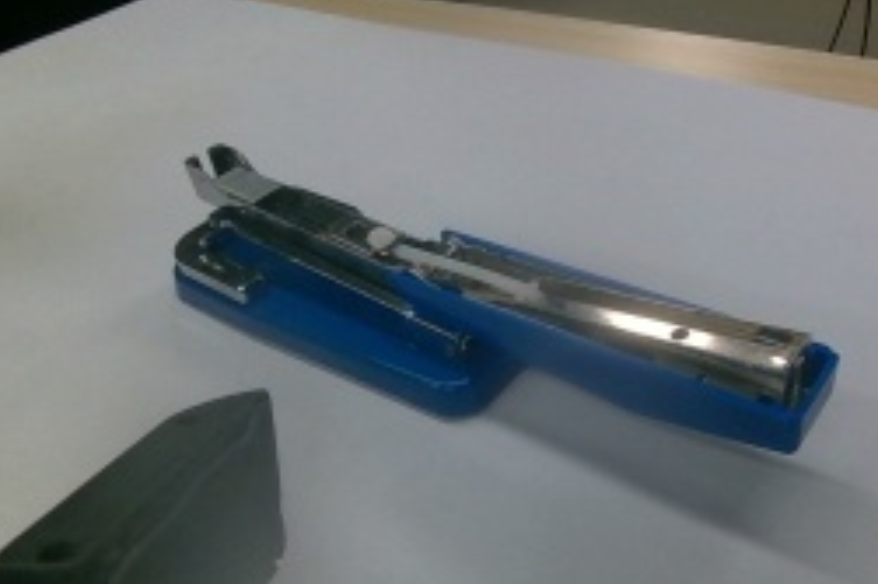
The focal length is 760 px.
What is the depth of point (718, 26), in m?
1.354
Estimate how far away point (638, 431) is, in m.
0.196
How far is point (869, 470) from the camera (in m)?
0.181
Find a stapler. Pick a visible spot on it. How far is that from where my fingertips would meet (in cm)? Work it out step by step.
Where the fingertips would meet: at (601, 417), depth ≈ 11.2 cm
Stapler: at (501, 316), depth ≈ 18.8 cm
Forward = object depth - fingertip depth = 18.8 - 11.2 = 7.6 cm
Right of the fingertips ≈ -1.8 cm
Down from the fingertips ≈ -2.0 cm
Total distance = sqrt(forward^2 + right^2 + down^2) = sqrt(7.6^2 + (-1.8)^2 + (-2.0)^2) = 8.1 cm
